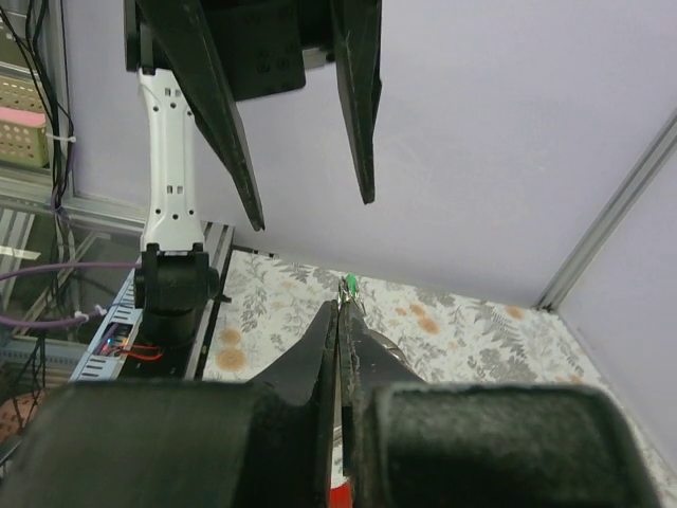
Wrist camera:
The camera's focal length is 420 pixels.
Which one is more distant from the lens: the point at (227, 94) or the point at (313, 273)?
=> the point at (313, 273)
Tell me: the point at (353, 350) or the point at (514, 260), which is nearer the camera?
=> the point at (353, 350)
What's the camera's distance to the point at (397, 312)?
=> 739 mm
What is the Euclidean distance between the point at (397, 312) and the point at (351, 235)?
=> 187 mm
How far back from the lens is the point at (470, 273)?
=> 905 mm
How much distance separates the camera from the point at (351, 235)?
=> 831 mm
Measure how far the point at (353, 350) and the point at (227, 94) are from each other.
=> 127 mm
